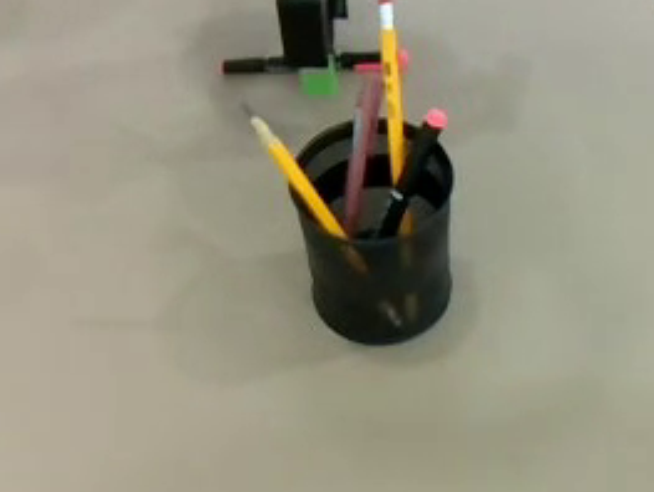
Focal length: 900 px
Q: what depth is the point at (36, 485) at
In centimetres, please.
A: 47.6
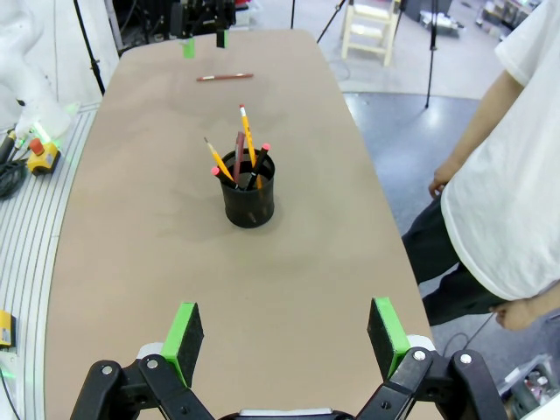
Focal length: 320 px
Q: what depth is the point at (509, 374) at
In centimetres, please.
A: 107.4
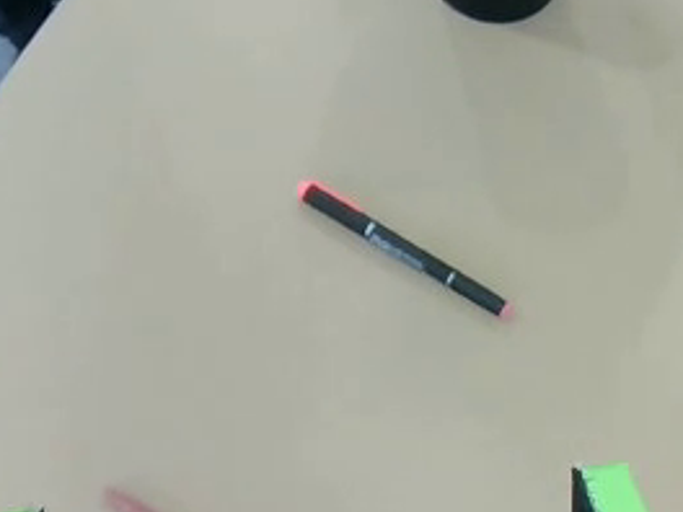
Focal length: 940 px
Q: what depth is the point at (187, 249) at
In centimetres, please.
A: 52.8
